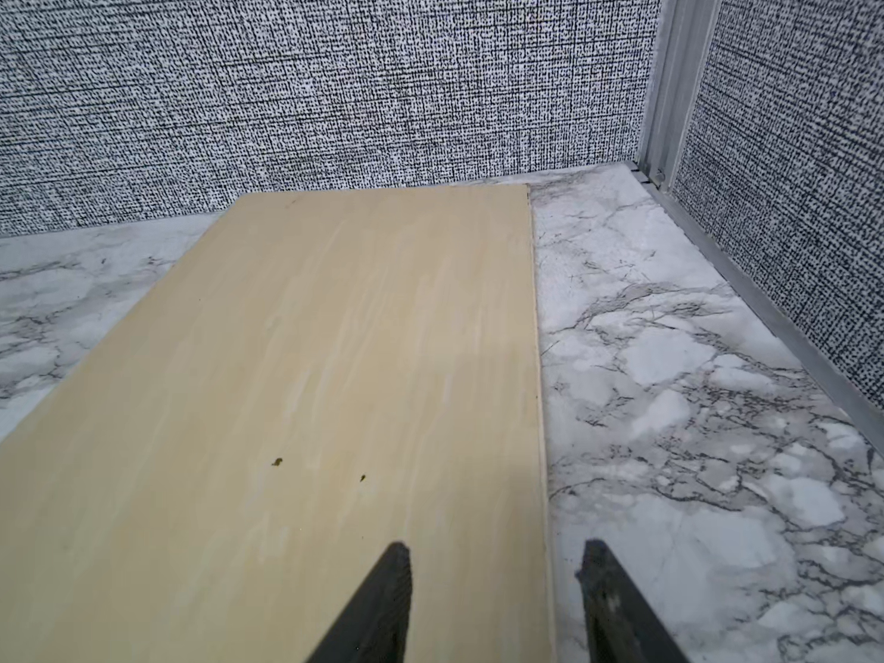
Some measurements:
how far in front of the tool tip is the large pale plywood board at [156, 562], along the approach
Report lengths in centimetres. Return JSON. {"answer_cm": 5}
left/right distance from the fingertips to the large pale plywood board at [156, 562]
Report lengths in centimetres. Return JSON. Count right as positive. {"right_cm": -15}
